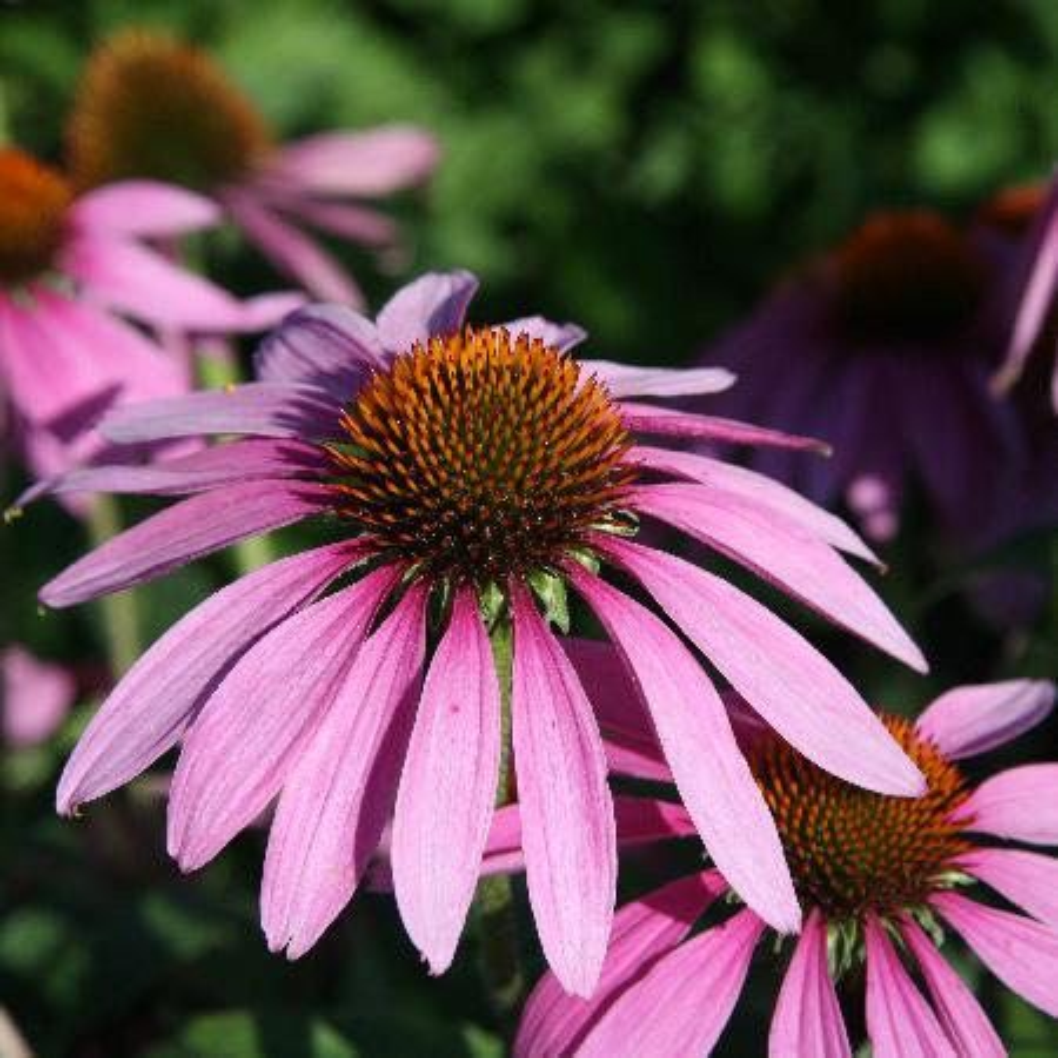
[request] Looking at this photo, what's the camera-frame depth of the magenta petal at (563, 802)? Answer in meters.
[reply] 0.279 m.
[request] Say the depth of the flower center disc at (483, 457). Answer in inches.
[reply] 12.4 in.
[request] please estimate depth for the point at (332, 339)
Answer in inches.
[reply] 13.5 in.
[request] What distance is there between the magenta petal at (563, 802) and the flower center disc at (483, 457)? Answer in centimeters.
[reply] 5.1 cm.
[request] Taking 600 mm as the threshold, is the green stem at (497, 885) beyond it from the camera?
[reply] No.
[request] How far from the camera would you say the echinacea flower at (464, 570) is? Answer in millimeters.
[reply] 308 mm.
